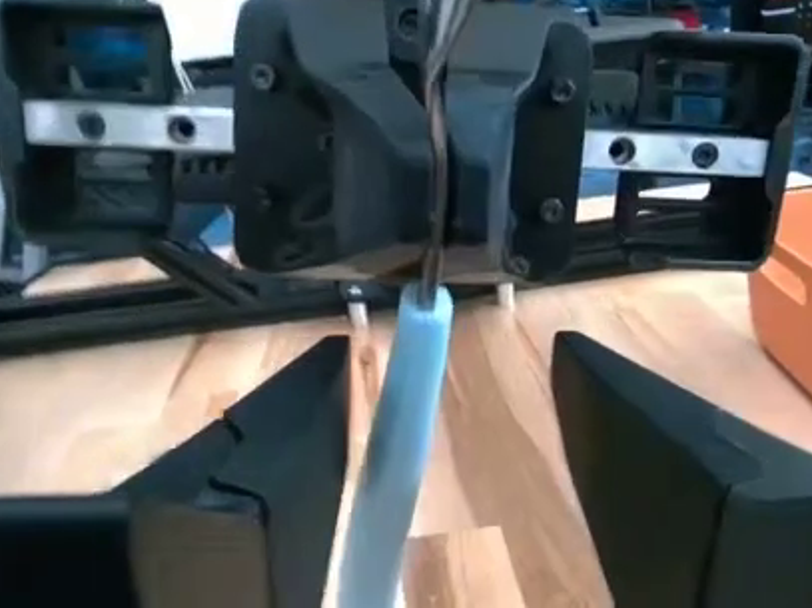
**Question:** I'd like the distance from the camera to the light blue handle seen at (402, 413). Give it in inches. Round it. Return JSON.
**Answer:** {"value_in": 4}

